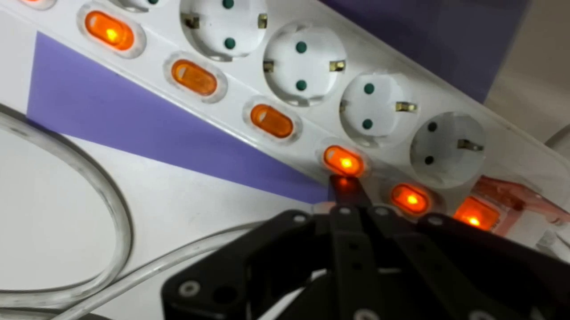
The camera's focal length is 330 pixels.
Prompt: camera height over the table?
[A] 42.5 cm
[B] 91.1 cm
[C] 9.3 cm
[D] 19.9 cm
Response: D

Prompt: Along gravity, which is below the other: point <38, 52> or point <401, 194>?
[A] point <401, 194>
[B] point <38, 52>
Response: B

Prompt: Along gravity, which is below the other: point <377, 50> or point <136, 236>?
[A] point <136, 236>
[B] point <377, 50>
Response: A

